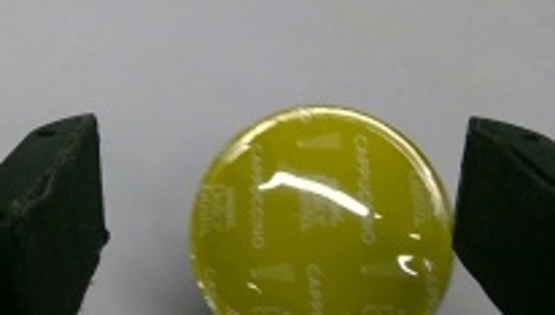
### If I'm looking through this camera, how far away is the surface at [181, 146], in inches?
Around 7 inches.

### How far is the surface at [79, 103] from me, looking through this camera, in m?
The camera is 0.18 metres from the surface at [79, 103].

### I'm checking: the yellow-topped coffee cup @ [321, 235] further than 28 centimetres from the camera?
No.

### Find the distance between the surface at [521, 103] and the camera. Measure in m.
0.20 metres, roughly.

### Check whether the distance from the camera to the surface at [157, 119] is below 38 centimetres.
Yes.

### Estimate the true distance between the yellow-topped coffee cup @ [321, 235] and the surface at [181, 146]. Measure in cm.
About 7 centimetres.

